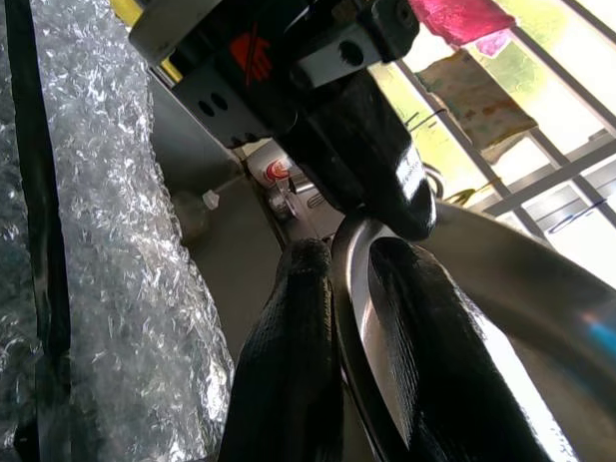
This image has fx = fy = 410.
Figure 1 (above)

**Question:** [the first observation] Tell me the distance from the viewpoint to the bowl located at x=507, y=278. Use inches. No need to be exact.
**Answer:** 8

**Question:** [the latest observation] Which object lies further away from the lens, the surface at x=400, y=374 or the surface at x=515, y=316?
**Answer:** surface at x=515, y=316

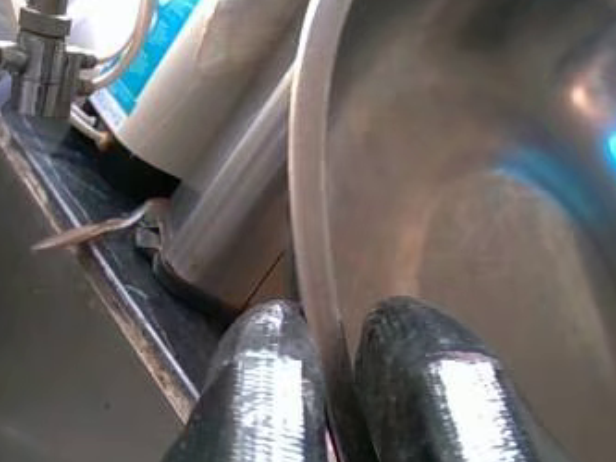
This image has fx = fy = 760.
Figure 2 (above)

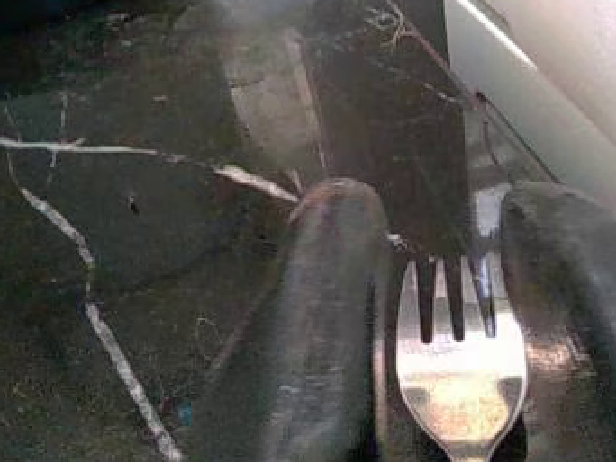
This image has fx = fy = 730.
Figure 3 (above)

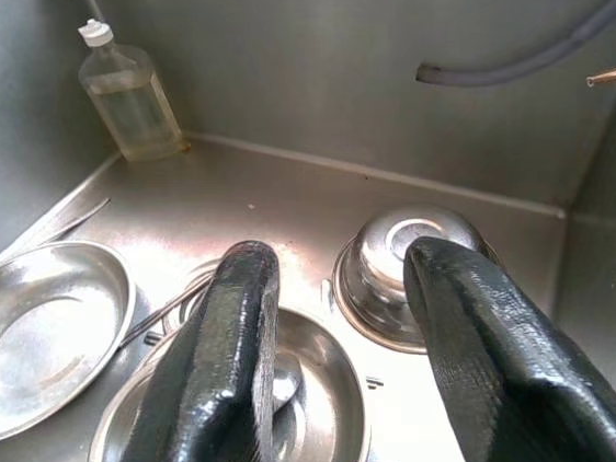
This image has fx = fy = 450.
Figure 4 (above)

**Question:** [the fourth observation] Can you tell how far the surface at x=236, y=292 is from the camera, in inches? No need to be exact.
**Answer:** 3

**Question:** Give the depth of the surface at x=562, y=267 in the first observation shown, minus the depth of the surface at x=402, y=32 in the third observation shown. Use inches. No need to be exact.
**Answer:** -2

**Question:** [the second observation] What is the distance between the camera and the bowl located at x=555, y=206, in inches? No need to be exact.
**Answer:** 8

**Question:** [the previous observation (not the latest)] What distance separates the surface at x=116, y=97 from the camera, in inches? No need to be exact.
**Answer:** 10

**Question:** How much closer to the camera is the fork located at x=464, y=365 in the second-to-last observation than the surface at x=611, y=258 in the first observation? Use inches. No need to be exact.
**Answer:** 19

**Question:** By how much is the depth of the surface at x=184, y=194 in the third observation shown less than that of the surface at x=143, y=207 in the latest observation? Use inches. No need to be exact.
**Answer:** 11

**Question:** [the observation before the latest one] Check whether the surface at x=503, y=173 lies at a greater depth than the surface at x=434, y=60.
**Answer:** no

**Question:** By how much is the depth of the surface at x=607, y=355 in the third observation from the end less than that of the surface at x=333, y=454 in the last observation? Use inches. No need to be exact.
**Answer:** 4

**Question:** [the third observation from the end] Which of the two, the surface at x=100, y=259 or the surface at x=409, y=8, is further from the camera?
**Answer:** surface at x=100, y=259

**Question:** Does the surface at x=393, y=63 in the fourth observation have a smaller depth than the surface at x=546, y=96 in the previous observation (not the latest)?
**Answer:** no

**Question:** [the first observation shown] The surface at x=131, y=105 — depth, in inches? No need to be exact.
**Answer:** 8

